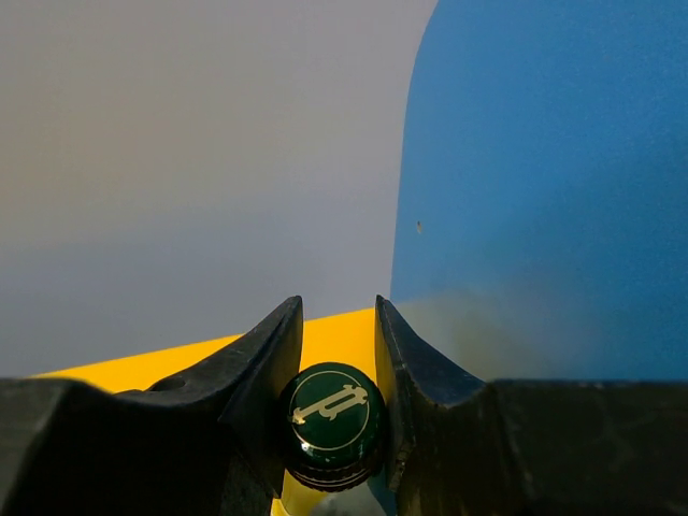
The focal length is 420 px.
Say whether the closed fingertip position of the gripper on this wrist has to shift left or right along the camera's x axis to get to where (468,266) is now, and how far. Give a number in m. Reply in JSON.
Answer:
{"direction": "right", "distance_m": 0.051}

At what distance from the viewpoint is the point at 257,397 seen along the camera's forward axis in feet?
0.270

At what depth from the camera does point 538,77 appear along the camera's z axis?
0.103 metres

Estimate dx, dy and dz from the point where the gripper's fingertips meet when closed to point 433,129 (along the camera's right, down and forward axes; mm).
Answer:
(41, -73, 34)

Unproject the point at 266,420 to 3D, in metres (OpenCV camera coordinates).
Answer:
(-0.019, 0.035, 0.090)

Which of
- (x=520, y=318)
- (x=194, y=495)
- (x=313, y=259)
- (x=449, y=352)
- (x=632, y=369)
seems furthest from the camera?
(x=313, y=259)

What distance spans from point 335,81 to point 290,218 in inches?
4.58

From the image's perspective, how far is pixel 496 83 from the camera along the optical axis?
0.123 m

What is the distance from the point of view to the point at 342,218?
1.200 ft

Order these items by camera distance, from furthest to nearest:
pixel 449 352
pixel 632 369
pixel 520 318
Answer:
1. pixel 449 352
2. pixel 520 318
3. pixel 632 369

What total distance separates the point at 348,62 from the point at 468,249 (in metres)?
0.185

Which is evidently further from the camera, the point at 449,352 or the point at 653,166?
the point at 449,352

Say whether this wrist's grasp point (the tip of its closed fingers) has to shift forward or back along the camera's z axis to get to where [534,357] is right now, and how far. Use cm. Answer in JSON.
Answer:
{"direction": "back", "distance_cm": 1.9}

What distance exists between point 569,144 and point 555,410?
0.269ft

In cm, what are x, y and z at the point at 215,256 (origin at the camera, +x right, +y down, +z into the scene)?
(-11.7, 0.0, 36.1)

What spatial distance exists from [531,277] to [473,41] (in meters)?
0.077

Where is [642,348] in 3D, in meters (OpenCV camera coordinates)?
(0.060, 0.019, 0.087)

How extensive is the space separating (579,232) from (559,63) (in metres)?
0.039

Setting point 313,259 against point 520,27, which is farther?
point 313,259

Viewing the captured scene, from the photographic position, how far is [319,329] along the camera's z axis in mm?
316

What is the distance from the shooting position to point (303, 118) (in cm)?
30.6

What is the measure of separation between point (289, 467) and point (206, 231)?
28.0cm

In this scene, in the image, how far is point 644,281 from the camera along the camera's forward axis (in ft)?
0.275

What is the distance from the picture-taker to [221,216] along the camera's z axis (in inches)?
13.28

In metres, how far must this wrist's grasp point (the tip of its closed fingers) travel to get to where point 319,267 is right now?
0.247

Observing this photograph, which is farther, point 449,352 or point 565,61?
point 449,352

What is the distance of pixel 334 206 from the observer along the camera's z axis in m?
0.357
